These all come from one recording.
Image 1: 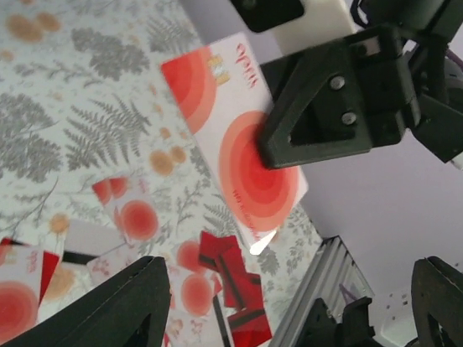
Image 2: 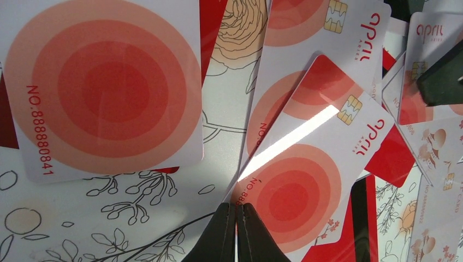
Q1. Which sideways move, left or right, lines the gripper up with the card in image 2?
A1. Left

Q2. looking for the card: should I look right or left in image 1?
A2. Left

